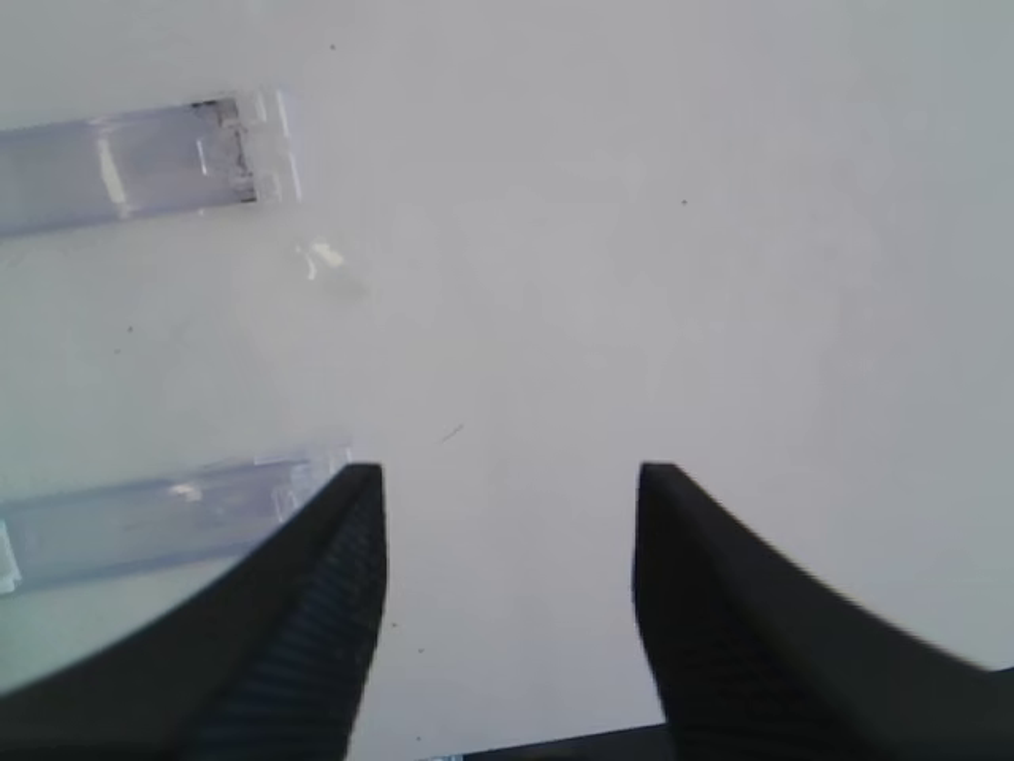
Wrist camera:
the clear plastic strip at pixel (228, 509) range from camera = 285 mm
